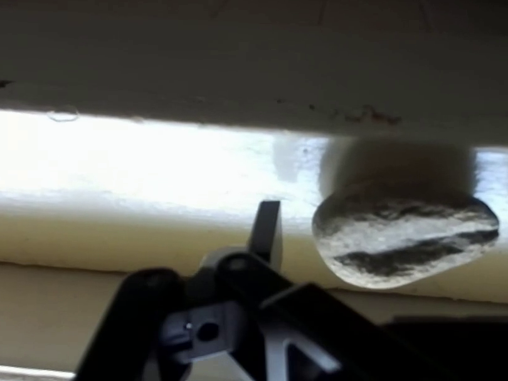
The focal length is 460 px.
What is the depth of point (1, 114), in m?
0.156
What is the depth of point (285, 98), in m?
0.169
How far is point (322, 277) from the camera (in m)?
0.201
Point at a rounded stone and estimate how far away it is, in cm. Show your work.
Location: (401, 229)
Endpoints: (318, 250), (488, 207)
Apparent span = √((488 − 318)² + (250 − 207)²) = 175 px
Real span ≈ 5.6 cm
Depth = focal length × real span / apparent span = 460 × 5.6 / 175 = 14.7 cm
